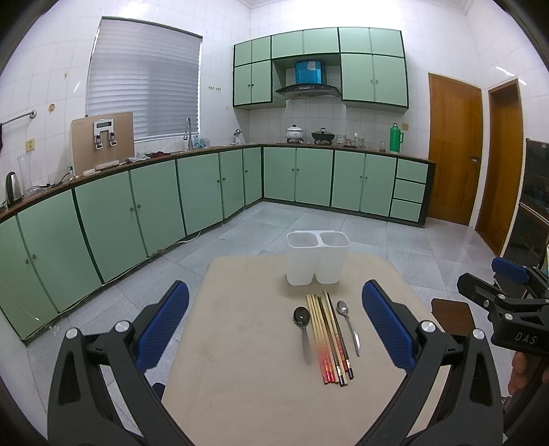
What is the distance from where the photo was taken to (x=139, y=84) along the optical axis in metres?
1.359

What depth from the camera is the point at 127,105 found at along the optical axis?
4.401 feet

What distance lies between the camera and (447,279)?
1.175 metres

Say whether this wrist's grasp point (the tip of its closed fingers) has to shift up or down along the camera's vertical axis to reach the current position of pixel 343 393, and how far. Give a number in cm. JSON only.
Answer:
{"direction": "down", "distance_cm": 23.9}

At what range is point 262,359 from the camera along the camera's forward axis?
1.057ft

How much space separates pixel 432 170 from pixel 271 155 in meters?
1.962

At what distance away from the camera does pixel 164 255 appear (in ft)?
5.105

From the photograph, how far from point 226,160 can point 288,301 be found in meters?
1.843

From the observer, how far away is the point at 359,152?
82.59 inches

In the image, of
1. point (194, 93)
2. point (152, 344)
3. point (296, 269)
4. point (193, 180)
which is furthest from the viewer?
point (194, 93)

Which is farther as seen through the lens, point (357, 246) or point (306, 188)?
point (306, 188)

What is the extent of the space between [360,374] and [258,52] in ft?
10.694

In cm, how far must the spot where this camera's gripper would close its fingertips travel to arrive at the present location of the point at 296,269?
37.2

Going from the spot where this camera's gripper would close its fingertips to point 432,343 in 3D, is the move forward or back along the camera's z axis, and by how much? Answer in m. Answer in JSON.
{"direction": "back", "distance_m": 0.077}

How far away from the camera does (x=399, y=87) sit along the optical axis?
1.652 metres

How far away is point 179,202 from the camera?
161.5 cm

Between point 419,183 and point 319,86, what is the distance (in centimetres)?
159.3

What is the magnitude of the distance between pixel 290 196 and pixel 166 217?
1.615 meters

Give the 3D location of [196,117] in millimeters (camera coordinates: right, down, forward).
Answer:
(-950, -1276, 2153)

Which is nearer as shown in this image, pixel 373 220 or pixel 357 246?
pixel 357 246

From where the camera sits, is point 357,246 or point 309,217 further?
point 309,217

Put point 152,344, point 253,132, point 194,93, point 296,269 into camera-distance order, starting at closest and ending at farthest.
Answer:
1. point 152,344
2. point 296,269
3. point 194,93
4. point 253,132

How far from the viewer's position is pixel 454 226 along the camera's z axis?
207.7cm

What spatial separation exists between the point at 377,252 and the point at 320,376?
60.63 inches

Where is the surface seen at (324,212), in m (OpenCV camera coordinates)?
(0.574, -0.143, 2.466)

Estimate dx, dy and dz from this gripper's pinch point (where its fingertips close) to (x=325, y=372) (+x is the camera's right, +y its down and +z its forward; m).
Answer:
(0.085, 0.217, 0.158)

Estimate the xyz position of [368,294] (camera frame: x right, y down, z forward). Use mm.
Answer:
(50, 38, 102)
